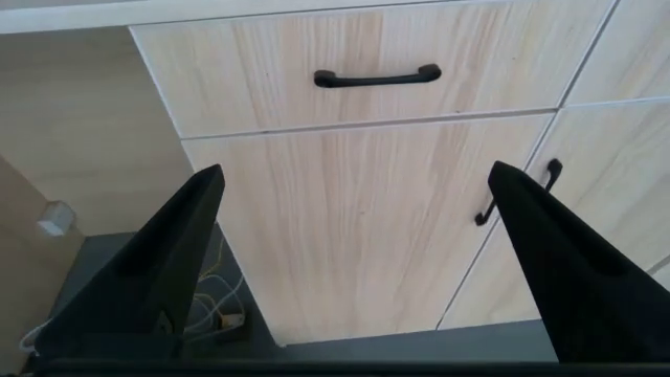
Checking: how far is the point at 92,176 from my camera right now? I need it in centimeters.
Maybe 101.4 cm.
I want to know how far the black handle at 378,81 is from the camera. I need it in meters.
Maybe 0.365 m.
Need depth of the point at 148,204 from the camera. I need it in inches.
It's roughly 44.5 in from the lens.
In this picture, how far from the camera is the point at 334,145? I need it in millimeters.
Depth: 456 mm.
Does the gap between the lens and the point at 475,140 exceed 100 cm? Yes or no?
no
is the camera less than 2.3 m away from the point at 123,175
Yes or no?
yes
